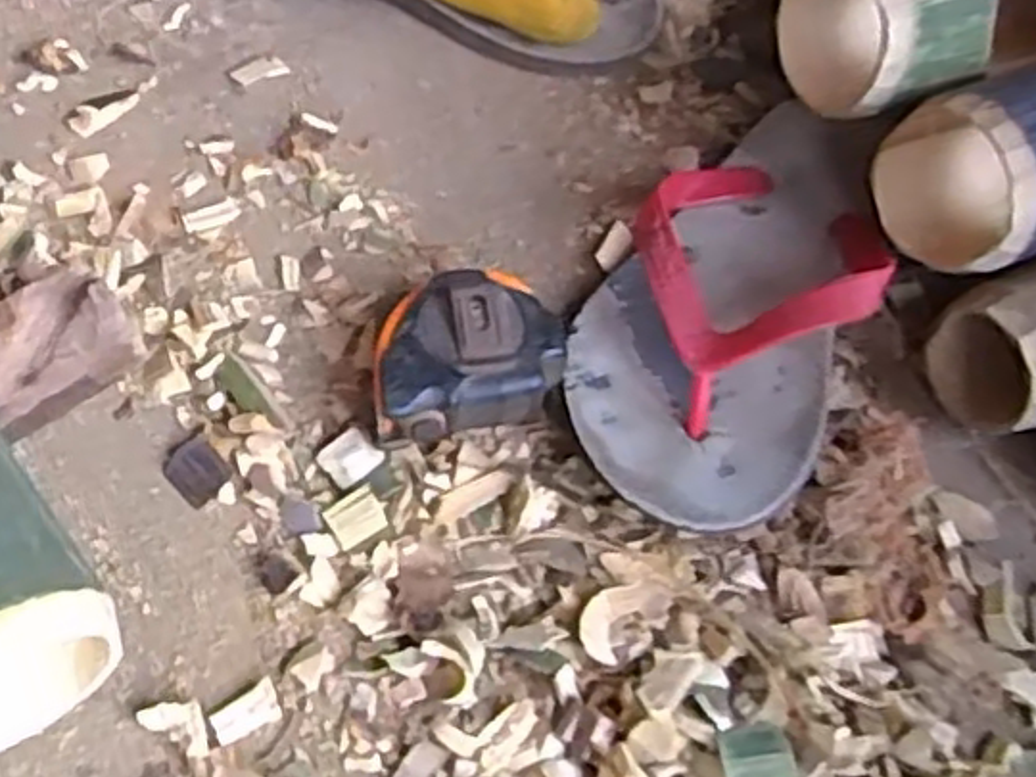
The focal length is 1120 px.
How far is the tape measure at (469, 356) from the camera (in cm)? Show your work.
Opposite edges: (372, 356), (565, 356)
Actual size ≈ 7.2 cm
Size in the image = 565 - 372 = 193 px
Distance from the camera = focal length · actual size / size in the image = 1120 · 7.2 / 193 = 41.8 cm
